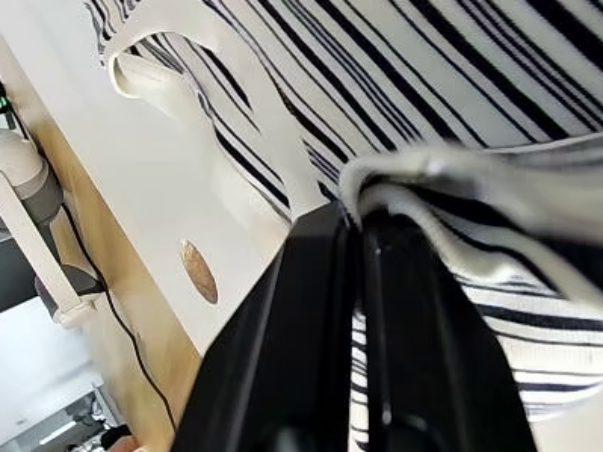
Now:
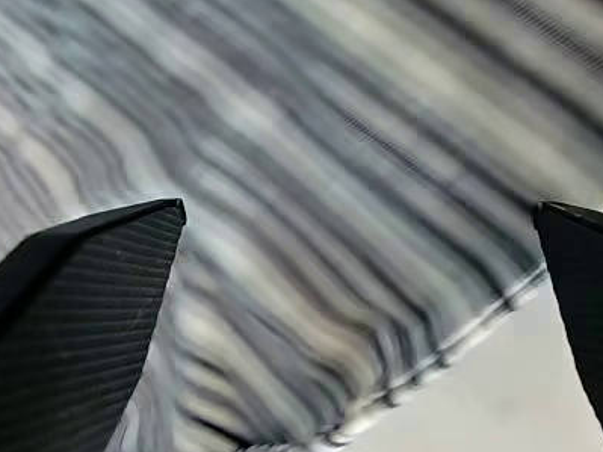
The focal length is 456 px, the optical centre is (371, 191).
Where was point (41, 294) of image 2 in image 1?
on the gripper
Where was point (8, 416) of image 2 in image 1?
on the gripper
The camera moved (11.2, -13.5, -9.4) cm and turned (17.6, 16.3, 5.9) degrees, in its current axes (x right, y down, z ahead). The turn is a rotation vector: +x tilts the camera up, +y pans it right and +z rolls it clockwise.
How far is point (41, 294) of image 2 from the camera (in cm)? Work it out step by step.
Same point in image 1: it moves with the camera, so can't triangulate
Depth by eye ≈ 5.8 cm
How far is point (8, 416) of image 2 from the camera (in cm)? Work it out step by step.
Same point in image 1: it moves with the camera, so can't triangulate
Depth by eye ≈ 5.0 cm
